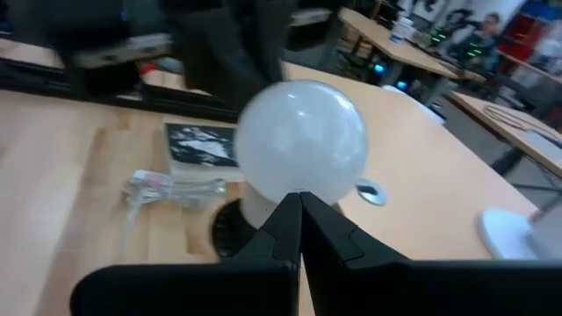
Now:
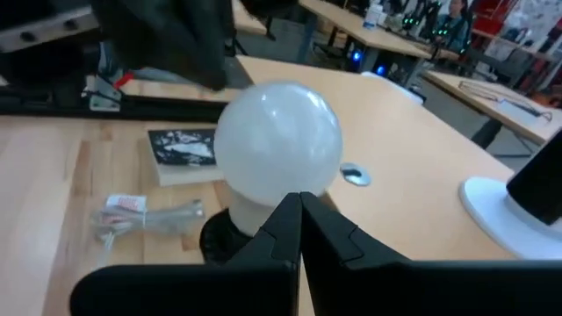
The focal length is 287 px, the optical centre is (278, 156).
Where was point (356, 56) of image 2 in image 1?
[379, 68]
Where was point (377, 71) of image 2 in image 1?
[398, 86]
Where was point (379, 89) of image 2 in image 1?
[401, 104]
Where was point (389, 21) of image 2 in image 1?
[417, 36]
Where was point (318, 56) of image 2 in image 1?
[340, 64]
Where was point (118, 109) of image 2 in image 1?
[139, 98]
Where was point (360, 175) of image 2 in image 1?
[376, 193]
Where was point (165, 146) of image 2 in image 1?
[181, 141]
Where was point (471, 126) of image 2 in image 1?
[491, 152]
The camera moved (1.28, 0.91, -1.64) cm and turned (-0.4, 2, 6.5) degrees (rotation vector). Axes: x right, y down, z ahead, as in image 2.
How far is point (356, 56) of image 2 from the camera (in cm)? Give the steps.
Match in image 1: (379, 68)
Lens distortion: small
Corrected for the turn = (379, 68) rotated by (0.4, -2, -6.5) degrees = (358, 57)
Parallax in x = 358 − 356 = 2 px, too small to triangulate
Depth by eye ≈ 311.1 cm
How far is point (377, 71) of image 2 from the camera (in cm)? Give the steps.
Match in image 1: (398, 86)
Lens distortion: small
Corrected for the turn = (398, 86) rotated by (0.4, -2, -6.5) degrees = (378, 72)
Parallax in x = 378 − 377 = 1 px, too small to triangulate
Depth by eye ≈ 285.6 cm
